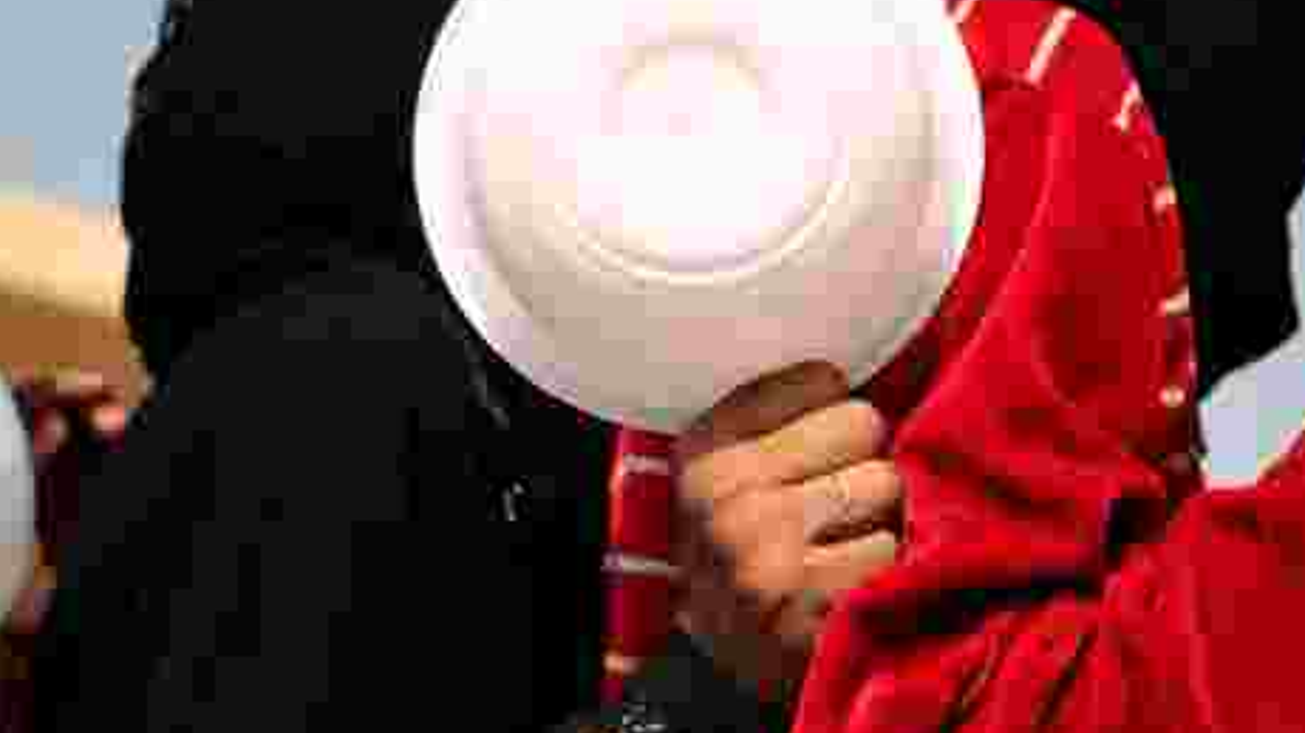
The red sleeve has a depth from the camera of 125 centimeters.
